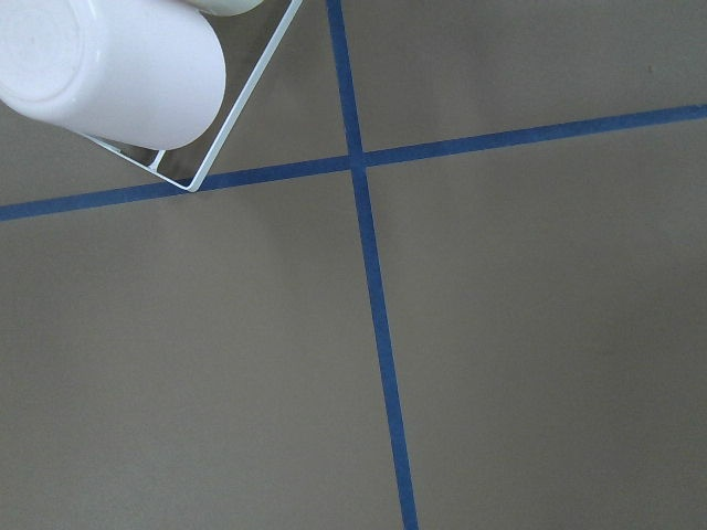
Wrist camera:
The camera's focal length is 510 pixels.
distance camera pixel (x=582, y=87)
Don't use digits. Thirty-four centimetres.
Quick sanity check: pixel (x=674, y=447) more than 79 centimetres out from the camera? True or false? False.
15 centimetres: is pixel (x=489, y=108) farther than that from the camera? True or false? True.
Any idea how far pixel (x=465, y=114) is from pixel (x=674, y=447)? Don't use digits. Twenty-seven centimetres.
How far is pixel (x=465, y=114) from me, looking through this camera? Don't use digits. Thirty-four centimetres.
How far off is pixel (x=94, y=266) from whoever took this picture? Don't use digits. Thirty-four centimetres.
